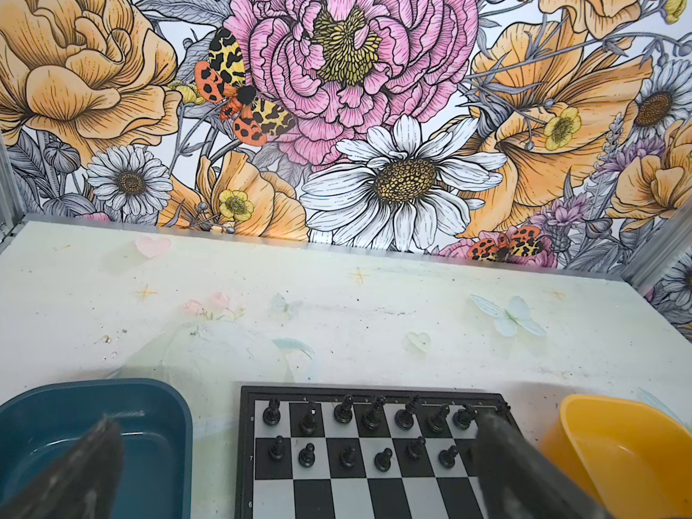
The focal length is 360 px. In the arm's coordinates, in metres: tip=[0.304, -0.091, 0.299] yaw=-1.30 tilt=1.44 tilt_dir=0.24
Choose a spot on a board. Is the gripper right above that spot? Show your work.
Board: pixel (326, 517)
Where the gripper would land: below the image
Error right in the image ≈ 0.075 m
Error up in the image ≈ 0.081 m
Image right, in the arm's axes = (cos(yaw), sin(yaw)) = (cos(-1.30), sin(-1.30)) = (0.267, -0.964)
Image up, in the arm's axes = (-sin(yaw), cos(yaw)) = (0.964, 0.267)
Move = error right × image right + error up × image up = 0.075 × (0.267, -0.964) + 0.081 × (0.964, 0.267) = (0.098, -0.051) m
Goal = tip + move = (0.304, -0.091) + (0.098, -0.051) = (0.402, -0.142) m
Distance to move = √(0.098² + (-0.051)²) = 0.110 m
Lined up (within 0.02 m)? 0.110 ≥ 0.02, so no
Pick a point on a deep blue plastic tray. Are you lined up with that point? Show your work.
Deep blue plastic tray: pixel (40, 422)
Where the gripper would land: below the image
Error right in the image ≈ -0.184 m
Error up in the image ≈ 0.130 m
Image right, in the arm's axes = (cos(yaw), sin(yaw)) = (cos(-1.30), sin(-1.30)) = (0.267, -0.964)
Image up, in the arm's axes = (-sin(yaw), cos(yaw)) = (0.964, 0.267)
Move = error right × image right + error up × image up = -0.184 × (0.267, -0.964) + 0.130 × (0.964, 0.267) = (0.076, 0.212) m
Goal = tip + move = (0.304, -0.091) + (0.076, 0.212) = (0.380, 0.121) m
Distance to move = √(0.076² + 0.212²) = 0.225 m
Lined up (within 0.02 m)? 0.225 ≥ 0.02, so no
